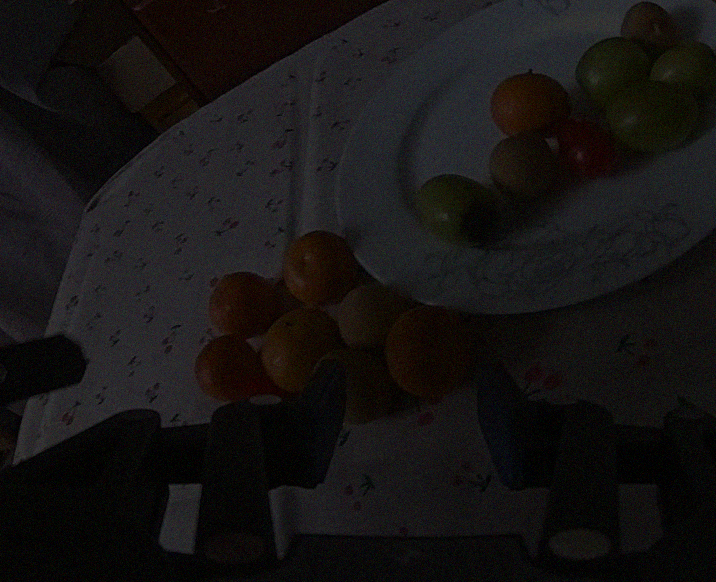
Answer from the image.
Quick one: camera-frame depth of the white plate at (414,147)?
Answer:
27.9 cm
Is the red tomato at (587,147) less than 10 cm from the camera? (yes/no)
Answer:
no
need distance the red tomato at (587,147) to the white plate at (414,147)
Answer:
9.8 cm
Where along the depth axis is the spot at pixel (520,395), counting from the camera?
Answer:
10.8 cm
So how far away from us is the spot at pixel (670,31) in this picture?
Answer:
20.6 cm
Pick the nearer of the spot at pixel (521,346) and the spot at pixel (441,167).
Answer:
the spot at pixel (521,346)
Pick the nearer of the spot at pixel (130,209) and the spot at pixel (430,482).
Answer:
the spot at pixel (430,482)
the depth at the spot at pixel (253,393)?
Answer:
23.7 cm
